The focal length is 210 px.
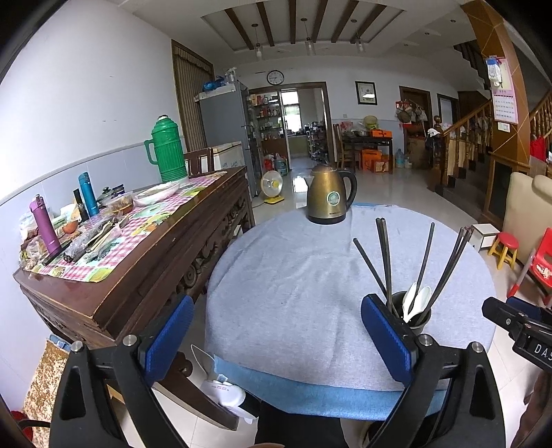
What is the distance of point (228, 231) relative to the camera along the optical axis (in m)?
0.804

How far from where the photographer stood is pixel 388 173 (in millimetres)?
3666

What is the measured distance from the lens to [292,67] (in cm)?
347.4

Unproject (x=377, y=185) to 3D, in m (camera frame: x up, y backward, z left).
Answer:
(0.824, -3.065, -1.648)

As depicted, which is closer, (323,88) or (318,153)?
(323,88)

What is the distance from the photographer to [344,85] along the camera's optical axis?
3567mm

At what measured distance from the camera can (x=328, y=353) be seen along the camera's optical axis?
0.330 metres

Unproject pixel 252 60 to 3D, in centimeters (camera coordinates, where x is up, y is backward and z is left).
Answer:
(374.6, -331.4, 49.3)

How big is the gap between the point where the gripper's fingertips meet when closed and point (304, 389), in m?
0.261

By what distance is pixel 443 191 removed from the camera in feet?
7.757

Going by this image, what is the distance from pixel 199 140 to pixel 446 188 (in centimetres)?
363.9

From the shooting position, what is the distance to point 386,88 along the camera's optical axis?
341.1cm

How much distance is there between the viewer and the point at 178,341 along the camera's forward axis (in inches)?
3.27

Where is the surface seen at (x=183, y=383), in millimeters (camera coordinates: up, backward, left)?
(-345, -375, 216)

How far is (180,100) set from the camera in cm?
204.9

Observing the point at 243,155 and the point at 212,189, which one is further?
the point at 243,155

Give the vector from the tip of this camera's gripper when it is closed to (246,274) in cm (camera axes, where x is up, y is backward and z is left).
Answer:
(-6.9, -44.9, 8.0)

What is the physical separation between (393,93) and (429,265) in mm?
5038

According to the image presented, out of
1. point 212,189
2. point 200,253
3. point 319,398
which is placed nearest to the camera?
point 319,398

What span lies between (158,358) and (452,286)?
59.4 cm

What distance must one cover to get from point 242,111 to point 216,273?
271.9cm

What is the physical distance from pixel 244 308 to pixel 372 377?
1.027ft

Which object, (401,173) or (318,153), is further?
(318,153)

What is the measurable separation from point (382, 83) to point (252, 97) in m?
2.995

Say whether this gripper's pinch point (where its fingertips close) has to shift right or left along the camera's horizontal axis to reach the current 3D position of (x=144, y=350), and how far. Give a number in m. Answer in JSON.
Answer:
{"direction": "left", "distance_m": 0.049}

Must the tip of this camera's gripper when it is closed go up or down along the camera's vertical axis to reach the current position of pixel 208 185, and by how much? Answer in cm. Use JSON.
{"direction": "up", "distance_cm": 22.6}

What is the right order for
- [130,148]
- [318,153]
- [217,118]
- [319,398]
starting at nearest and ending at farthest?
1. [319,398]
2. [130,148]
3. [217,118]
4. [318,153]
